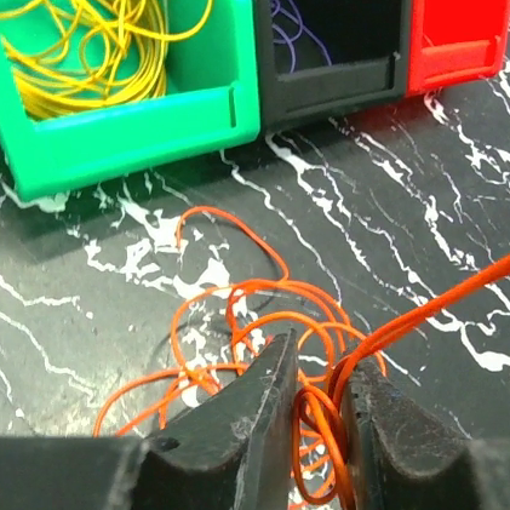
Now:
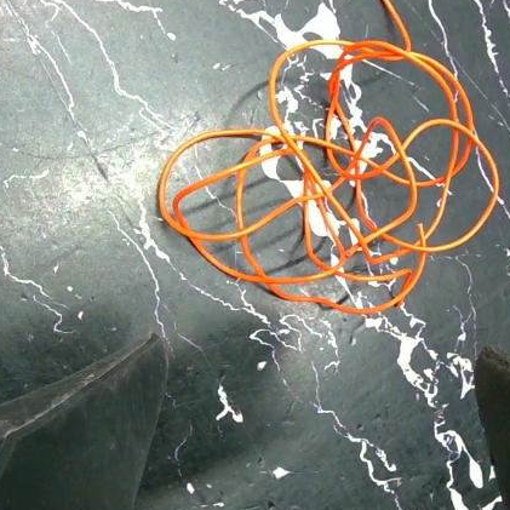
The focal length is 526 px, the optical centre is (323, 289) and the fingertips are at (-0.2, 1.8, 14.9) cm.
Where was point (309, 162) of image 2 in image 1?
[224, 384]
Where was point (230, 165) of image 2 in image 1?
[153, 404]
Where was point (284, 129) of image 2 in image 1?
[194, 363]
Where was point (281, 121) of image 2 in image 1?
[189, 358]
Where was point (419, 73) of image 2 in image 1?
[295, 293]
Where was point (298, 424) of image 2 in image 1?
out of view
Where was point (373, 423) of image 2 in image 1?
out of view
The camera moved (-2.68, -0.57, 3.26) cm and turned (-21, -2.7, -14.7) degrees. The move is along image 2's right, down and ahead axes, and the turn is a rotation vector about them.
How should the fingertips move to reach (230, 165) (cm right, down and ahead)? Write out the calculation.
In image 1: (153, 404)
Lens distortion: small
Without the rotation = (153, 404) rotated by (21, 2.7, 14.7) degrees = (181, 167)
Parallax in x = 181 - 230 = -49 px
Pixels from centre = 181 - 323 = -142 px
Depth = (focal length * move right - pixels from centre * move ahead) / parallax = (526 * (-2.68) - (-142) * 3.26) / (-49) = (-1409.68 - (-462.92)) / (-49) = -946.76 / (-49) = 19.3 cm
Right of the camera = (x - centre x) * depth / focal length = (230 - 323) * 19.3 / 526 = -3.4 cm
Down from the camera = (y - centre y) * depth / focal length = (165 - 289) * 19.3 / 526 = -4.5 cm
Offset = (right, down, depth) - fingertips = (-3.4, -4.5, 19.3) - (-0.2, 1.8, 14.9) = (-3.2, -6.3, 4.4) cm
Between the fingers? no
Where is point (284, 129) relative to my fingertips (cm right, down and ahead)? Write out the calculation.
In image 1: (194, 363)
Lens distortion: small
Without the rotation = (194, 363) rotated by (21, 2.7, 14.7) degrees = (227, 137)
Parallax in x = 227 - 284 = -57 px
Pixels from centre = 227 - 323 = -96 px
Depth = (focal length * move right - pixels from centre * move ahead) / parallax = (526 * (-2.68) - (-96) * 3.26) / (-57) = (-1409.68 - (-312.96)) / (-57) = -1096.72 / (-57) = 19.2 cm
Right of the camera = (x - centre x) * depth / focal length = (284 - 323) * 19.2 / 526 = -1.4 cm
Down from the camera = (y - centre y) * depth / focal length = (129 - 289) * 19.2 / 526 = -5.8 cm
Offset = (right, down, depth) - fingertips = (-1.4, -5.8, 19.2) - (-0.2, 1.8, 14.9) = (-1.2, -7.6, 4.3) cm
Between the fingers? no
